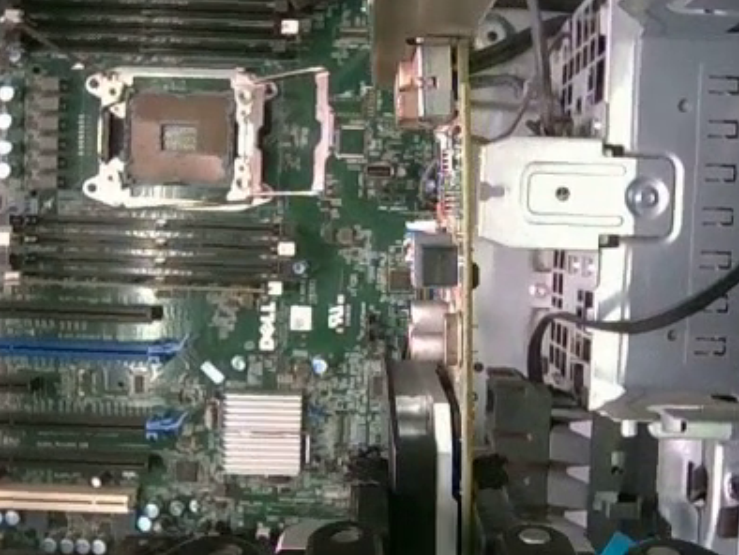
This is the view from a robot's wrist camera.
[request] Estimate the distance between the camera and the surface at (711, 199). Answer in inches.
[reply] Its depth is about 12.4 inches.
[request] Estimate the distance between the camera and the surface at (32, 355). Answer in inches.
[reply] Its depth is about 15.9 inches.
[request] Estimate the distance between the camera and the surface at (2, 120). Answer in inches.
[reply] Its depth is about 15.4 inches.
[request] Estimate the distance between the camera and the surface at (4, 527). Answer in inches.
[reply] Its depth is about 16.3 inches.
